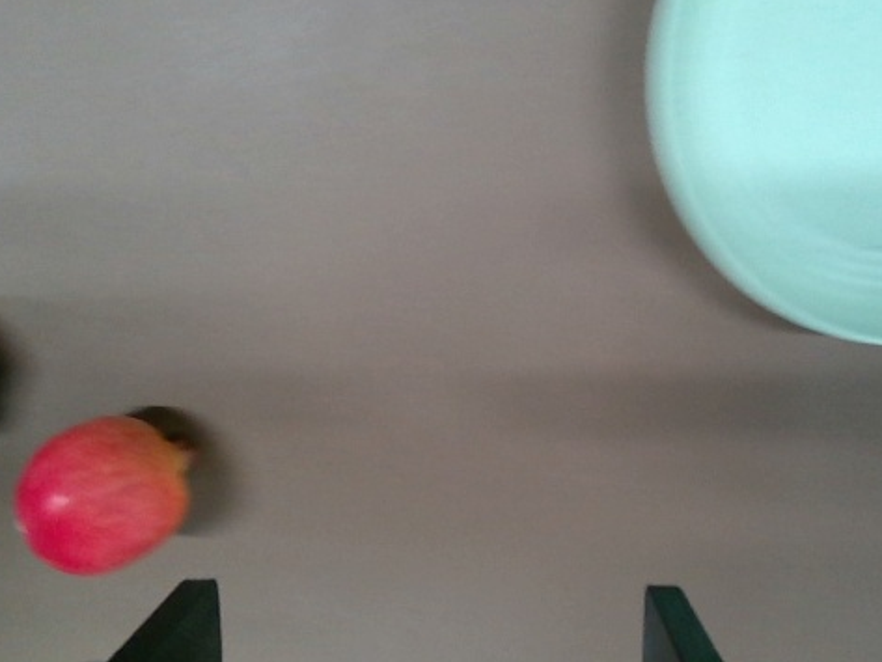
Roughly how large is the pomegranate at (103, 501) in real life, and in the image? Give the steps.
True size ≈ 7.4 cm
Opposite edges: (103, 418), (103, 571)
Apparent size = 571 - 418 = 153 px
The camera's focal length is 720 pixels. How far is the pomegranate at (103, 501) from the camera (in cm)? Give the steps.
Distance = focal length * true size / apparent size = 720 * 7.4 / 153 = 34.8 cm
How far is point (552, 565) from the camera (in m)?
0.39
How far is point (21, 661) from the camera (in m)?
0.47
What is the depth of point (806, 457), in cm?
34.8
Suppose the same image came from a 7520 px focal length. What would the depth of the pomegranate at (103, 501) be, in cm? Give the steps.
Distance = focal length * true size / apparent size = 7520 * 7.4 / 153 = 363.7 cm
